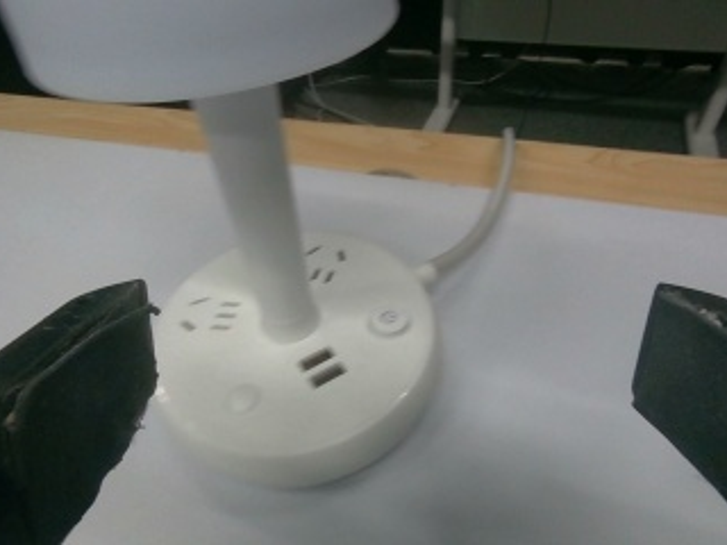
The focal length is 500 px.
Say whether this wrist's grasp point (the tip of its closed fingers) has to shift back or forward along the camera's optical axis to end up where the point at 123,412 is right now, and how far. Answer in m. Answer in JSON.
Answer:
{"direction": "back", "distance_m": 0.037}

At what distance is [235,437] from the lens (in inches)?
6.54

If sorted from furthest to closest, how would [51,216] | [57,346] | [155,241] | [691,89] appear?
[691,89]
[51,216]
[155,241]
[57,346]

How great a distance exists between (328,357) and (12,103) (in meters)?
0.509

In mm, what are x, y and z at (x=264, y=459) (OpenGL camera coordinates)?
(-33, -62, -163)

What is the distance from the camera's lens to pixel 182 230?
29.6cm

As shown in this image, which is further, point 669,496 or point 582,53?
point 582,53

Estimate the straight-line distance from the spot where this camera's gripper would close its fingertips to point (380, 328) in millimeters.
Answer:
81

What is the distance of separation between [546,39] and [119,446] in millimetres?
1742

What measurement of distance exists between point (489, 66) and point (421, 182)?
1.834m

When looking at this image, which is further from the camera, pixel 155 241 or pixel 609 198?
pixel 609 198

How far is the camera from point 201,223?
0.298 m

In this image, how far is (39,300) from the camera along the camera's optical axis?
0.258 m

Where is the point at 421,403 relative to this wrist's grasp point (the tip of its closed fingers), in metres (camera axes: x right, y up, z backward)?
(0.017, -0.041, -0.069)

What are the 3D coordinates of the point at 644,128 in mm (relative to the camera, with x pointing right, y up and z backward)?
(903, 466, -1624)

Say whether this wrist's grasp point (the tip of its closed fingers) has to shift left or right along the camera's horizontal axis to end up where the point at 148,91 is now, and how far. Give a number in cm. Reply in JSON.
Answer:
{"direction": "left", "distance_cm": 4.6}

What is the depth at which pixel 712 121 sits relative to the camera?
1520mm

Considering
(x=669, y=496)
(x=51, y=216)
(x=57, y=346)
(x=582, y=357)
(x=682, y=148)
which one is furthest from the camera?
(x=682, y=148)

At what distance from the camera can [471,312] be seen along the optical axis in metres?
0.239

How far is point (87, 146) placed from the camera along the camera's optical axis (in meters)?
0.378

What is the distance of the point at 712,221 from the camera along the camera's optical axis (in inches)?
11.04

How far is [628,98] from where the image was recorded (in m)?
1.758

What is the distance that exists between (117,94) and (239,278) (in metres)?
0.127

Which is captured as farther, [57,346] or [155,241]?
[155,241]

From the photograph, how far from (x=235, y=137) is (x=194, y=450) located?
0.358 ft

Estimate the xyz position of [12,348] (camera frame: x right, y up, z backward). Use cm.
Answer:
(-4.6, -1.0, -6.3)

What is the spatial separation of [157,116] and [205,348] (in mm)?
338
